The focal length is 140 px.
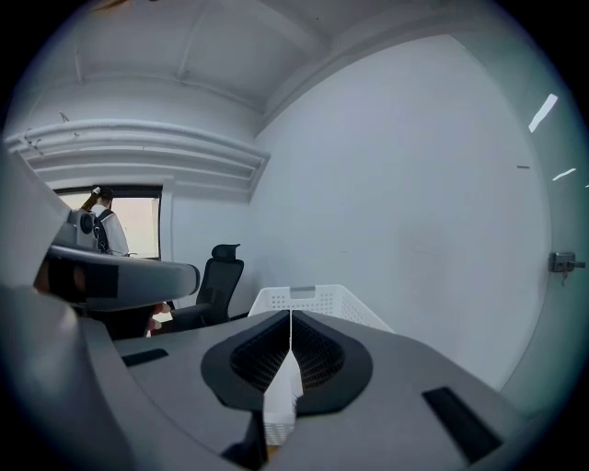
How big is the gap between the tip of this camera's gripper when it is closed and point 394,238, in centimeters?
75.0

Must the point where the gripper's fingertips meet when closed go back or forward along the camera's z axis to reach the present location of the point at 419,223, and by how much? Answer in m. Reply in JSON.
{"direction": "forward", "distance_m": 0.430}

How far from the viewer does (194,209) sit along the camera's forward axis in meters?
1.36

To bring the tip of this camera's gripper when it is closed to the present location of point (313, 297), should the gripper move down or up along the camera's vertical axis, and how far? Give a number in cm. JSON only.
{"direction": "down", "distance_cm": 12.5}

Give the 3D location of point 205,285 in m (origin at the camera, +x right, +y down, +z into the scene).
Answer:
(-0.805, 0.409, 1.142)

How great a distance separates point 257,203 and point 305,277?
105.4cm

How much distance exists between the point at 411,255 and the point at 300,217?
802mm

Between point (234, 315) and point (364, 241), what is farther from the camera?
point (234, 315)

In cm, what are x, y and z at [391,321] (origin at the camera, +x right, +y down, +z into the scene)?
(55.1, 44.7, 62.1)

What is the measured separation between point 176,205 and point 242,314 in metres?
1.54

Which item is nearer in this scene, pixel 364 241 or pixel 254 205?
pixel 364 241

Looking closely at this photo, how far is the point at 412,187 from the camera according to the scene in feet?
1.79

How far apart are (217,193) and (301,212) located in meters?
1.12

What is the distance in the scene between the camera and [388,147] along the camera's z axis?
1.972 ft

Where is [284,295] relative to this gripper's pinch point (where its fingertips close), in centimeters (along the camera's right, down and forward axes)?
(-1.8, 11.6, 31.1)

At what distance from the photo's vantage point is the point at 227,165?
1546 millimetres

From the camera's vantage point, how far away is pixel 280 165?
1.29 metres

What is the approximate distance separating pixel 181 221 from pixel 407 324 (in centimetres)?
204.8

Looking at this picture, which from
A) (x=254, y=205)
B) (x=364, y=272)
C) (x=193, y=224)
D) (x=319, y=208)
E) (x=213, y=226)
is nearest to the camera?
(x=364, y=272)

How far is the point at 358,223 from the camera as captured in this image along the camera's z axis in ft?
2.54

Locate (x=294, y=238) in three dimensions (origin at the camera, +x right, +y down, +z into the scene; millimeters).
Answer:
(18, -22, 1169)

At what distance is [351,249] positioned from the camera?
0.81m

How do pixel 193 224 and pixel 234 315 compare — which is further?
pixel 234 315

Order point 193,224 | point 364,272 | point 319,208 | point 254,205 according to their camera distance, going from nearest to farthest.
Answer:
point 364,272, point 319,208, point 193,224, point 254,205

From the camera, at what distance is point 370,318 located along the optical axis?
256 millimetres

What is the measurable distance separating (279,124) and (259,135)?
0.43 m

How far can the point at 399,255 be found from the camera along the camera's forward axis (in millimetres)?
611
